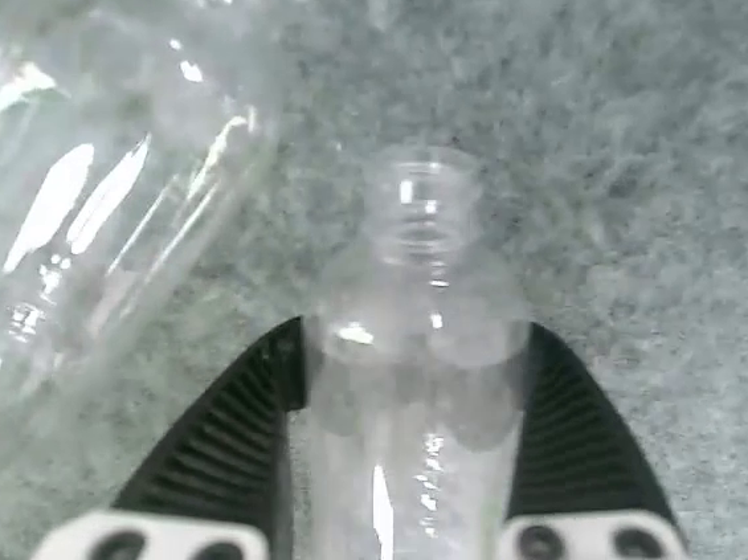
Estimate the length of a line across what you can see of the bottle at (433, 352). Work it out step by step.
Actual size: about 4.2 cm
Opposite edges: (309, 352), (524, 352)
Apparent size = 524 - 309 = 215 px
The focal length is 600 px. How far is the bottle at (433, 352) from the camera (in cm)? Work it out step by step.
Distance = focal length * actual size / apparent size = 600 * 4.2 / 215 = 11.7 cm
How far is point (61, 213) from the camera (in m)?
0.12
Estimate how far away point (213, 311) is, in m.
0.13
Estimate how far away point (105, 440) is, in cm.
14.6
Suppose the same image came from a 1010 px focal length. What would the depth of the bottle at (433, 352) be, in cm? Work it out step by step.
Distance = focal length * actual size / apparent size = 1010 * 4.2 / 215 = 19.7 cm
